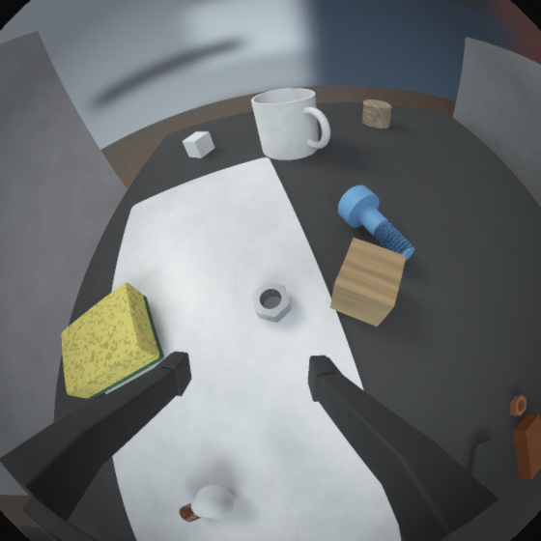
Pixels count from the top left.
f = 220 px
the cube at (367, 282) compared to the nut at (267, 294), nearer:
The cube
lens-to-cylinder at (377, 113) distance:
28.8 centimeters
straight-line distance the bolt at (372, 219) to the sponge at (109, 344):
24.0 centimeters
farther target (the bulb at (209, 504), the sponge at (109, 344)):
The sponge
the mug at (290, 123) observed depth:
23.6 centimeters
